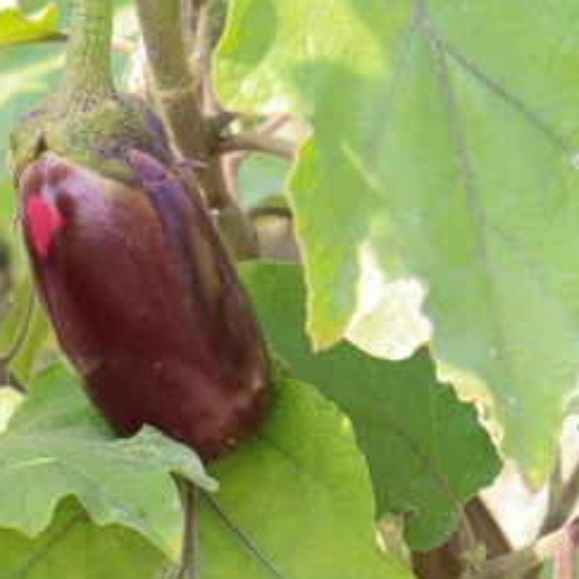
- the small unripe eggplant at (146, 296)_width (m): 0.05
- real length of the small unripe eggplant at (146, 296) (m): 0.10
- the small unripe eggplant at (146, 296) depth value (m): 0.68
